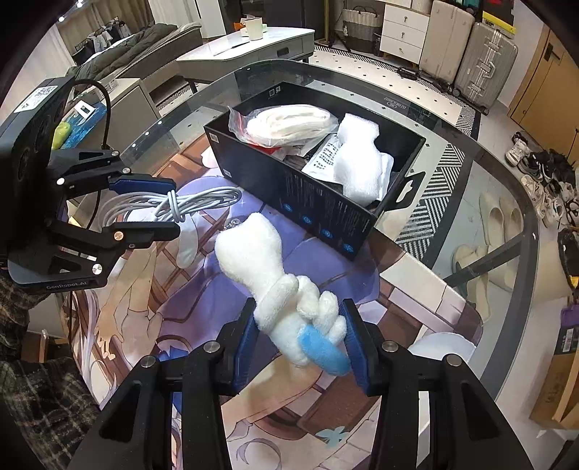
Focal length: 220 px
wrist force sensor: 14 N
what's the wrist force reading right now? The wrist force sensor reads 14 N.
Which of these is closer to the viewer: point <273, 350> or point <282, 277>? Return JSON. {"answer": "point <282, 277>"}
Which is the closer of the two, point <460, 387> or point <265, 162>? Return JSON. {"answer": "point <460, 387>"}
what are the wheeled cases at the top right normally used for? packing clothes for travel
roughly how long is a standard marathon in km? about 42 km
Given 28 centimetres, is the box seen at <318, 213> nearer the camera than that? Return JSON. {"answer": true}
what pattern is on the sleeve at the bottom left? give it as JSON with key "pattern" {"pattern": "plaid"}
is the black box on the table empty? No, it has several white items in it.
